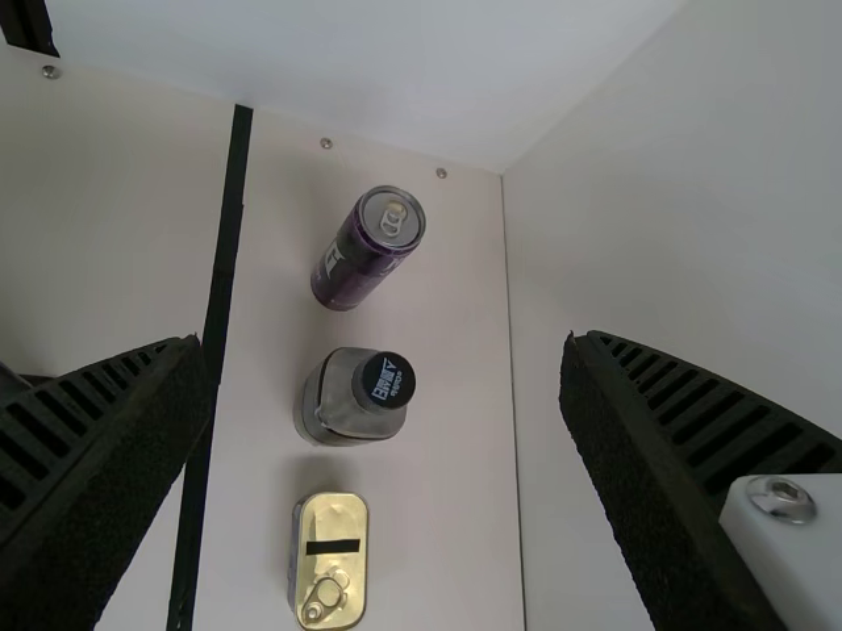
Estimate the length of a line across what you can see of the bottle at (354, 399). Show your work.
Actual size ≈ 6.9 cm
Edges: (350, 444), (360, 349)
Apparent size = √((360 − 350)² + (444 − 349)²) = 96 px
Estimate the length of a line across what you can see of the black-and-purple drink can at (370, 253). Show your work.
Actual size ≈ 5.3 cm
Edges: (342, 225), (390, 272)
Apparent size = √((390 − 342)² + (272 − 225)²) = 67 px
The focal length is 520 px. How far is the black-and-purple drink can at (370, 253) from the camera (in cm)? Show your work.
Depth = focal length × actual size / apparent size = 520 × 5.3 / 67 = 41.1 cm
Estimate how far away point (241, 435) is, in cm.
44.4
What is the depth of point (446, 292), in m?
0.574
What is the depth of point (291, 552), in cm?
42.1
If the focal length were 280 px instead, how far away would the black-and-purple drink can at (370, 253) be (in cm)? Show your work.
Depth = focal length × actual size / apparent size = 280 × 5.3 / 67 = 22.1 cm
